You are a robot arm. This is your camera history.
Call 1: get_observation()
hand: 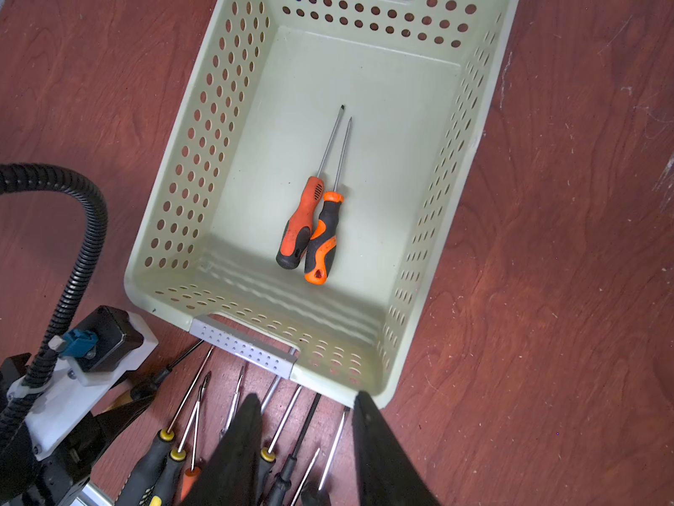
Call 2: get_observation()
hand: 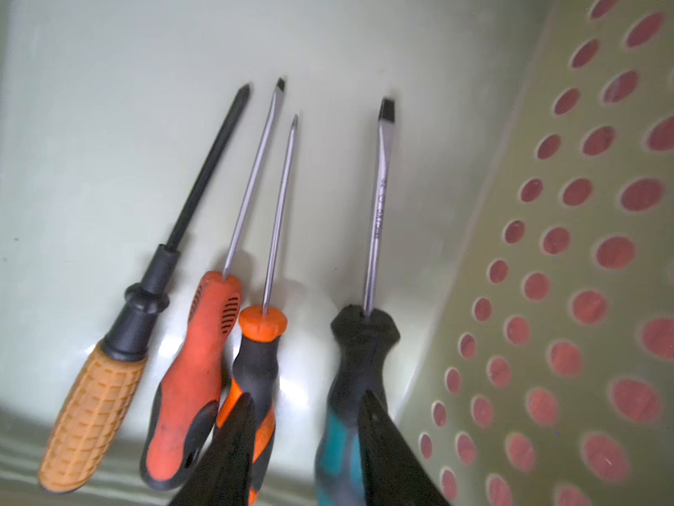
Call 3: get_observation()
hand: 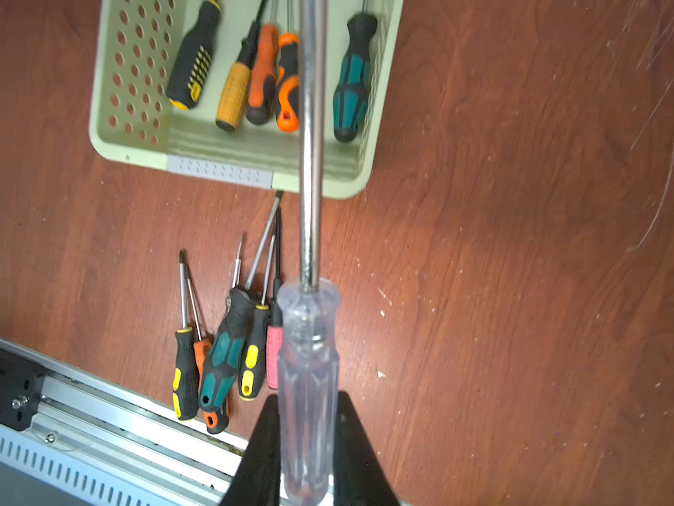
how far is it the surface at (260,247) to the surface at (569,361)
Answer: My estimate is 300mm.
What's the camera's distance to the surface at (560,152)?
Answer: 273mm or so.
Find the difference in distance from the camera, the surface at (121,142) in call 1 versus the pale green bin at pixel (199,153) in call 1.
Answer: By about 72mm.
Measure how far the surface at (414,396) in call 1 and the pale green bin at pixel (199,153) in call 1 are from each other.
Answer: My estimate is 279mm.
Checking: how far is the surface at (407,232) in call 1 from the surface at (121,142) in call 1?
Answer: That's roughly 339mm.
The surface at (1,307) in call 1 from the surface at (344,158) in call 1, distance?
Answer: My estimate is 441mm.
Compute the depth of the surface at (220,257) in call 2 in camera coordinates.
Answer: 117mm.
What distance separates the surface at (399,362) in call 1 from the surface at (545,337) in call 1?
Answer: Somewhere around 157mm.
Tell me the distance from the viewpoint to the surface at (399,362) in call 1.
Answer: The depth is 186mm.
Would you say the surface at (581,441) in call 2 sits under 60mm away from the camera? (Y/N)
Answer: N
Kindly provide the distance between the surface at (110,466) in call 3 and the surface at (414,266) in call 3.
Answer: ~385mm
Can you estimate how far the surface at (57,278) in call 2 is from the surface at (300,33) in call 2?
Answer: Roughly 134mm.
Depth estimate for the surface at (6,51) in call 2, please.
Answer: I'd estimate 88mm.
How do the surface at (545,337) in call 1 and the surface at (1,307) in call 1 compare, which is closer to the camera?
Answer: the surface at (545,337) in call 1
